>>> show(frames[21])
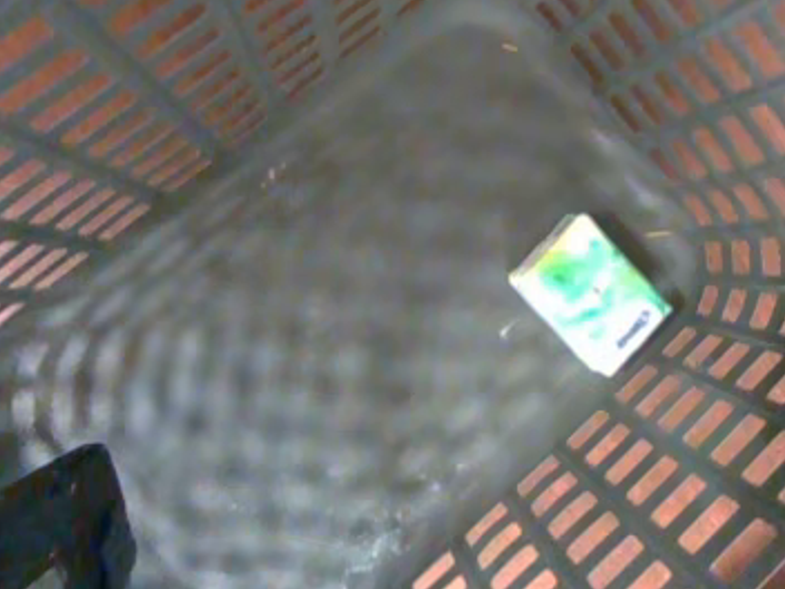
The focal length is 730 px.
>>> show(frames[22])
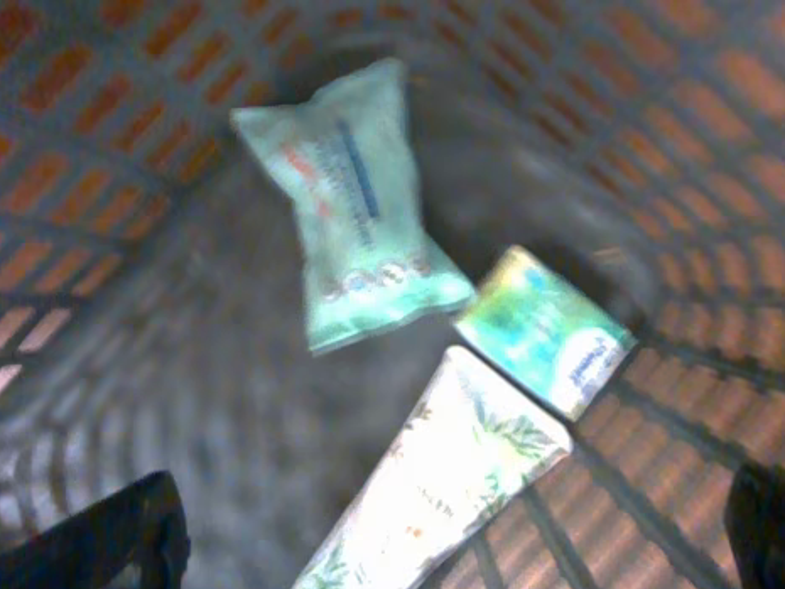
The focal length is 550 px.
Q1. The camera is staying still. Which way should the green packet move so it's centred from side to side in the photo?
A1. left

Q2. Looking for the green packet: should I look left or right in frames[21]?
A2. right

